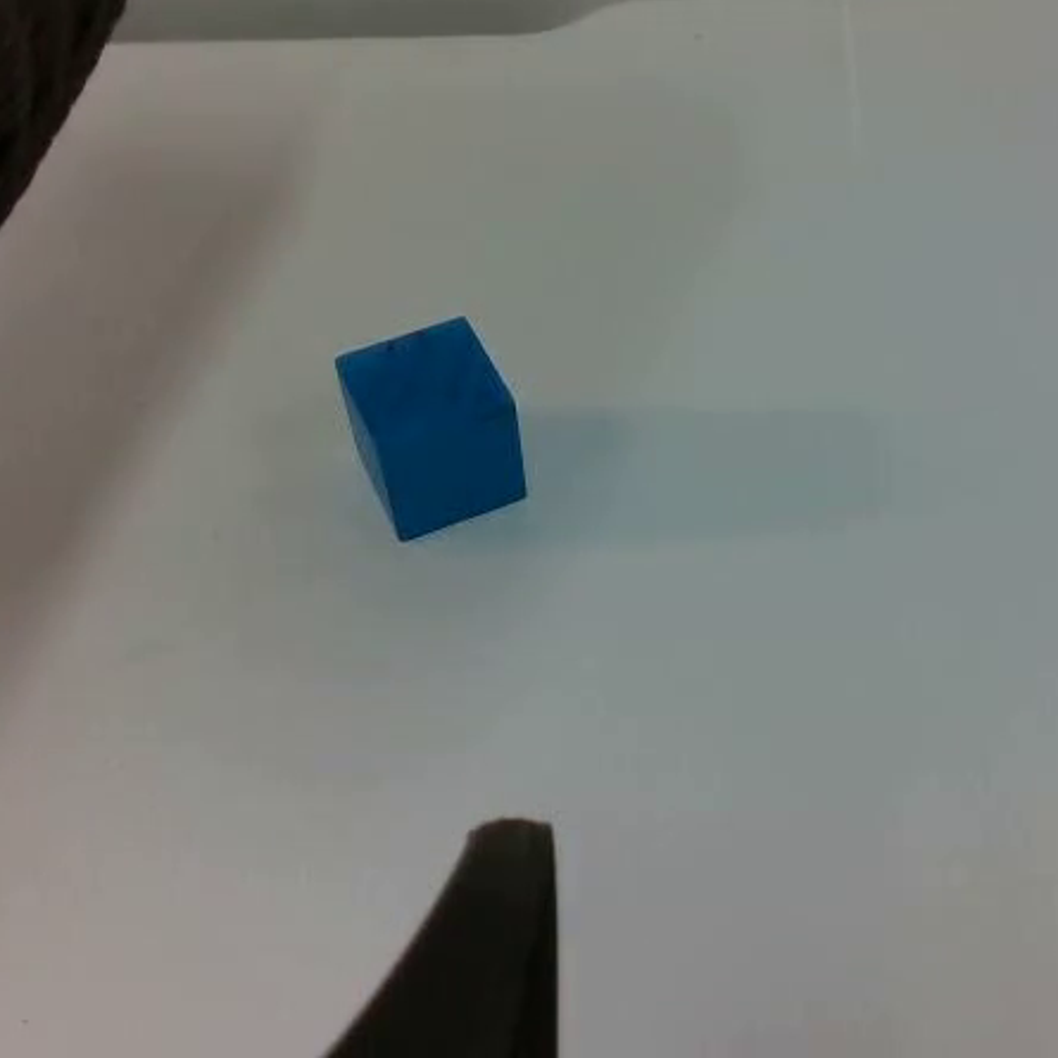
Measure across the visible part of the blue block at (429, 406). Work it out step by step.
Real size ≈ 6.6 cm
Edge pixels: (406, 336), (466, 516)
Apparent size = √((466 − 406)² + (516 − 336)²) = 190 px
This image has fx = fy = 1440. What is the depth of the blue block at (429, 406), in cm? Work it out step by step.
Distance = focal length × real size ÷ apparent size = 1440 × 6.6 ÷ 190 = 50.0 cm
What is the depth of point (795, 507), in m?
0.509
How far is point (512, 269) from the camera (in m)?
0.604
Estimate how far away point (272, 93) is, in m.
0.697
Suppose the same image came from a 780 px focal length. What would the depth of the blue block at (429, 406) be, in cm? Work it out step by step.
Distance = focal length × real size ÷ apparent size = 780 × 6.6 ÷ 190 = 27.1 cm
